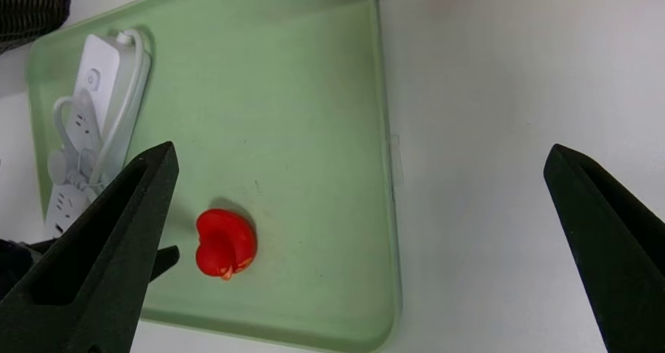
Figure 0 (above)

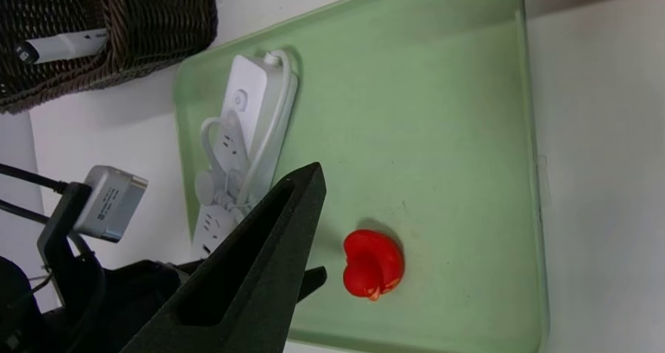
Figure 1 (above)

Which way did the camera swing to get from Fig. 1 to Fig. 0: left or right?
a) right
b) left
a
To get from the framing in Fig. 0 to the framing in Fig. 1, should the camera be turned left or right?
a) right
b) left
b
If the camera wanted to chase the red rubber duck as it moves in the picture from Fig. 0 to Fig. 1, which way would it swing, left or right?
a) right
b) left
a
